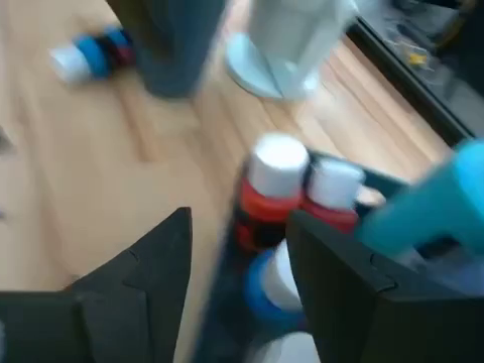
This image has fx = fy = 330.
Which do the jaws come closer to, the white cap located at (280, 155) or the blue paint bottle located at (471, 206)? -> The white cap.
